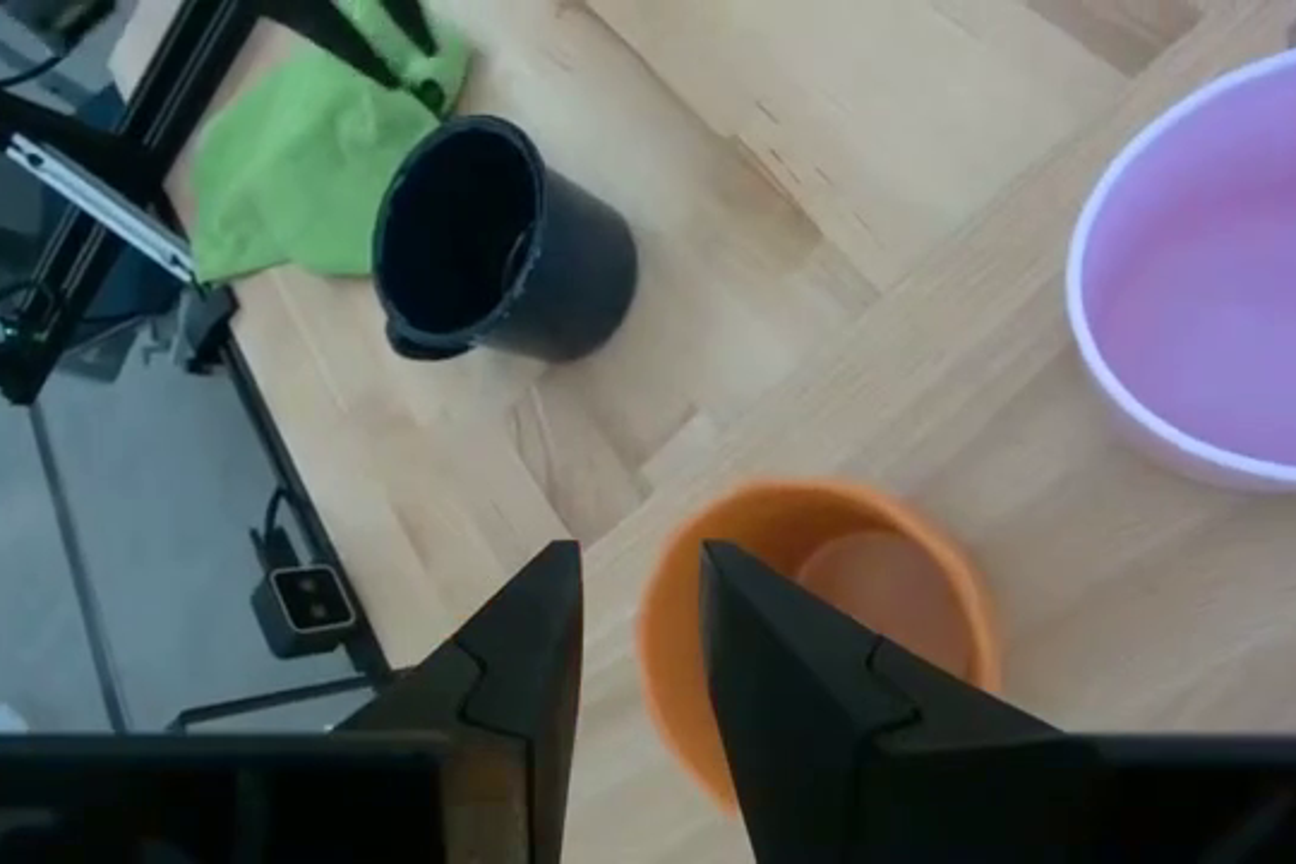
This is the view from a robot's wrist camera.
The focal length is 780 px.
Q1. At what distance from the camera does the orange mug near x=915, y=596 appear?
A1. 25.3 centimetres

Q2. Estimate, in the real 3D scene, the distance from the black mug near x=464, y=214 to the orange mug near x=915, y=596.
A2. 25.9 centimetres

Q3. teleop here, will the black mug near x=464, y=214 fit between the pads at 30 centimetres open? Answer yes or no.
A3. yes

